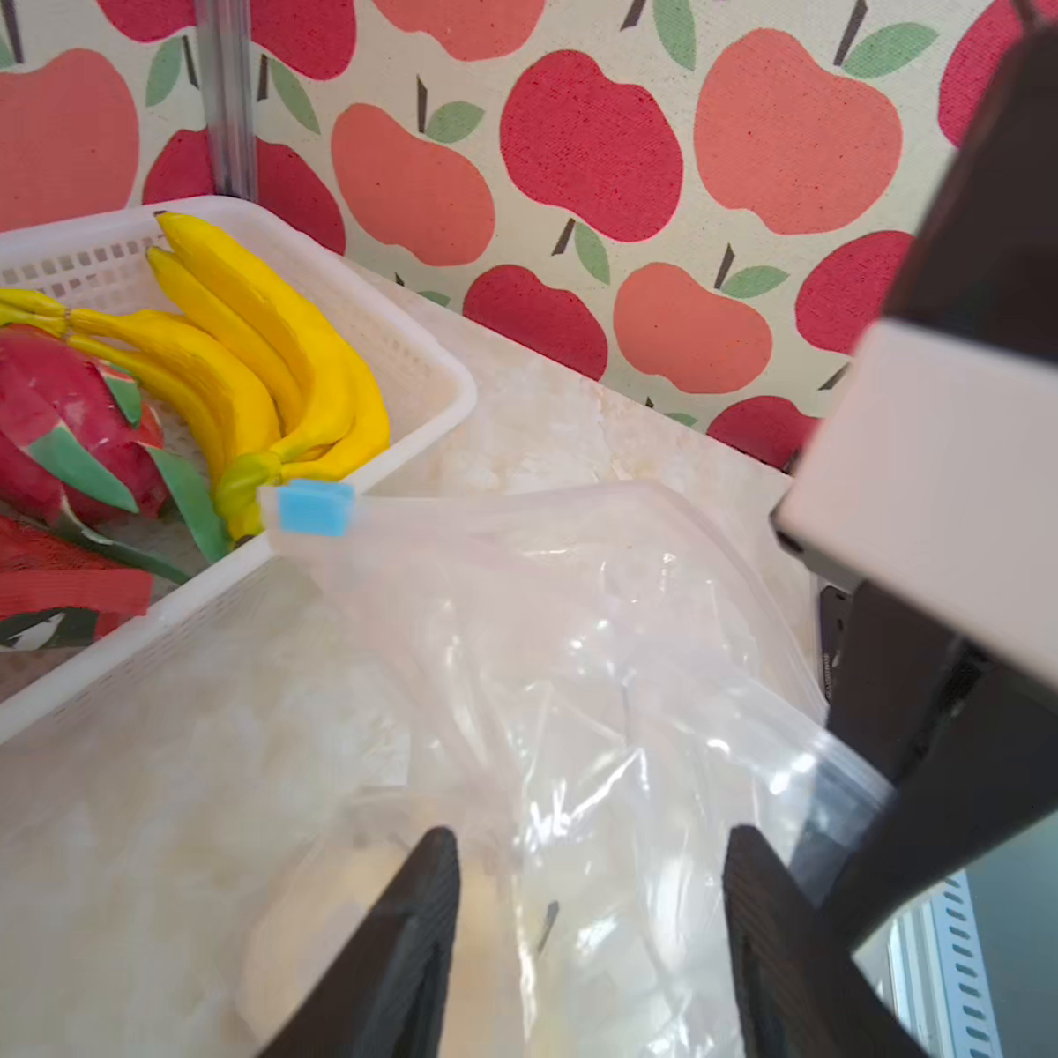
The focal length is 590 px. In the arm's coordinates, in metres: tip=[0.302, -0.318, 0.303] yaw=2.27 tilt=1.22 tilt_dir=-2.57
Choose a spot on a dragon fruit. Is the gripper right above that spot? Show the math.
Dragon fruit: at (44, 429)
Spot straight below the gripper: (411, 1013)
Offset right in the image: about -0.245 m
Offset up in the image: about 0.221 m
Image right, in the arm's axes = (cos(yaw), sin(yaw)) = (cos(2.27), sin(2.27)) = (-0.644, 0.765)
Image up, in the arm's axes = (-sin(yaw), cos(yaw)) = (-0.765, -0.644)
Move = offset right * image right + offset up * image up = -0.245 * (-0.644, 0.765) + 0.221 * (-0.765, -0.644) = (-0.011, -0.330) m
New position = tip + move = (0.302, -0.318) + (-0.011, -0.330) = (0.291, -0.648) m
Length of the move = sqrt((-0.011)^2 + (-0.330)^2) = 0.330 m
Lined up (within 0.02 m)? 0.330 >= 0.02, so no
